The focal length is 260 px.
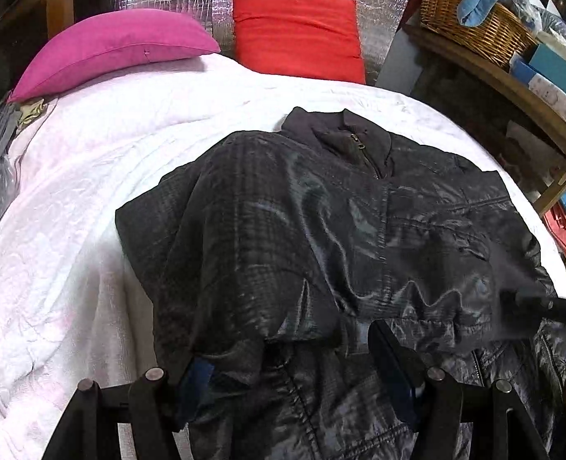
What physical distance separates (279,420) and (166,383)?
94 millimetres

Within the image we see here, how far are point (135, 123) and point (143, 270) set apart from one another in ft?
0.97

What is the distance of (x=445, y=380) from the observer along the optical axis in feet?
0.19

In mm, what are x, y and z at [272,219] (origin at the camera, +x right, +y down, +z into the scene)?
(-5, -5, 125)

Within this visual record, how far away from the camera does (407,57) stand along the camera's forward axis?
777 mm

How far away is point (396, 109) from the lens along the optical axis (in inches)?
19.84

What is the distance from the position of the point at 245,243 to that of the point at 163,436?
85 millimetres

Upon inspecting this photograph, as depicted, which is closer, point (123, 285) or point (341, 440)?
point (341, 440)

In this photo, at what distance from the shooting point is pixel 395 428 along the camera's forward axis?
12.3 cm

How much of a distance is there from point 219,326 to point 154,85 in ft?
1.36

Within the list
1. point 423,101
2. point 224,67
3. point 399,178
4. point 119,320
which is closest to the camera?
point 119,320

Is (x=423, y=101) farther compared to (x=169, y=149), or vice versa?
(x=423, y=101)

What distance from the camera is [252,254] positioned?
0.11 m

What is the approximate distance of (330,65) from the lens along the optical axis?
59.5cm

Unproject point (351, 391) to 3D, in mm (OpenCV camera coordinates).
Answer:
(45, 107, 140)

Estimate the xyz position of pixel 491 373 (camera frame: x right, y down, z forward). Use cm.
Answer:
(19.3, 12.6, 14.5)

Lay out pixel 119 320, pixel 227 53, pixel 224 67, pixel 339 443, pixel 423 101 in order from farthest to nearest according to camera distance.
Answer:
pixel 423 101, pixel 227 53, pixel 224 67, pixel 119 320, pixel 339 443

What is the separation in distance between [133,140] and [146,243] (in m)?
0.25

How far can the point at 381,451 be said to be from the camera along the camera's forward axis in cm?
11.2

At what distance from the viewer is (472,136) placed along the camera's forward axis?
0.75 meters

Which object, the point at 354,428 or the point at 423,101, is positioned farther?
the point at 423,101

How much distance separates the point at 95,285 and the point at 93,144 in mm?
286

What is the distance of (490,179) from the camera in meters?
0.29
